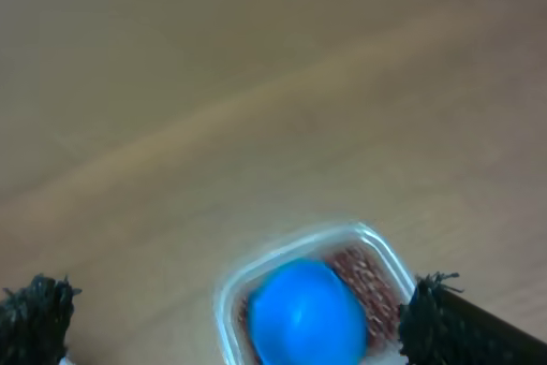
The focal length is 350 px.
alignment move for the blue scoop?
(a) right by 5 centimeters and up by 16 centimeters
(b) left by 5 centimeters and down by 16 centimeters
(c) right by 5 centimeters and down by 16 centimeters
(d) left by 5 centimeters and up by 16 centimeters
=> c
Compute the distance along the gripper's forward axis from the finger tips to the blue scoop.
(a) 13 centimeters
(b) 9 centimeters
(c) 6 centimeters
=> a
